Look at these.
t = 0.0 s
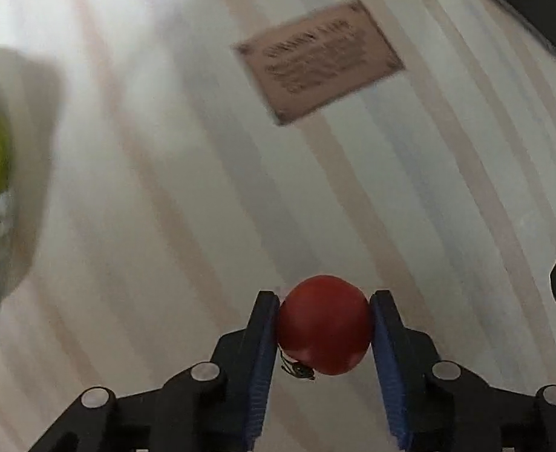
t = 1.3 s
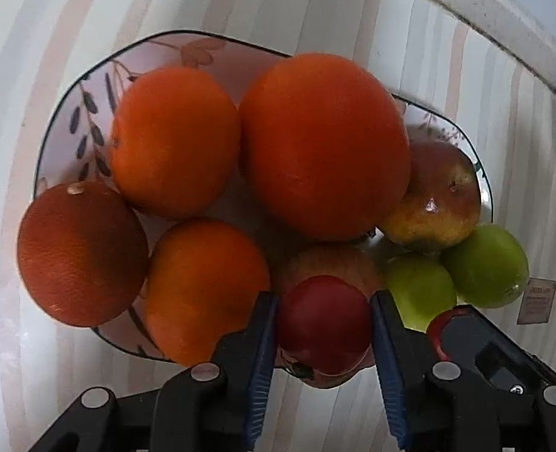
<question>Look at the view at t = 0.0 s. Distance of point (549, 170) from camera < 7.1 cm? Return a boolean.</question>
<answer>false</answer>
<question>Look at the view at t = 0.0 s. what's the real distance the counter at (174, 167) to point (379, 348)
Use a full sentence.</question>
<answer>Going straight from the counter at (174, 167) to point (379, 348) covers 11.7 cm.</answer>
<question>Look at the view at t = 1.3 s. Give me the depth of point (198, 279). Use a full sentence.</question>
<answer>Point (198, 279) sits 13.1 cm from the camera.</answer>
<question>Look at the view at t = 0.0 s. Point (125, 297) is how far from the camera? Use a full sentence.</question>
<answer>Point (125, 297) has a depth from the camera of 16.4 cm.</answer>
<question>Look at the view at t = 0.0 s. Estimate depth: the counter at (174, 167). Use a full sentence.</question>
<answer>The counter at (174, 167) appears at a camera distance of 16.5 cm.</answer>
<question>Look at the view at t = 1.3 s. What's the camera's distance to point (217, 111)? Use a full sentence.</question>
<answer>Looking through the camera, point (217, 111) is about 13.1 cm away.</answer>
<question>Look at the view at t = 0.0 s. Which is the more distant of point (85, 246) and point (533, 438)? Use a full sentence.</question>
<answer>Between point (533, 438) and point (85, 246), the one that lies farther from the camera is point (85, 246).</answer>
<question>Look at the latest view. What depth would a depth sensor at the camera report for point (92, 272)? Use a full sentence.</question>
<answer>From where the picture was taken, point (92, 272) is about 11.5 cm away.</answer>
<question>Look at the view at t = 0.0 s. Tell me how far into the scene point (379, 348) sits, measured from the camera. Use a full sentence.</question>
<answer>Point (379, 348) lies at roughly 10.2 cm from the camera.</answer>
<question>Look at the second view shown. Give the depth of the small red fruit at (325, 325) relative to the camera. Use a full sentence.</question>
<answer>The depth of the small red fruit at (325, 325) is 10.9 cm.</answer>
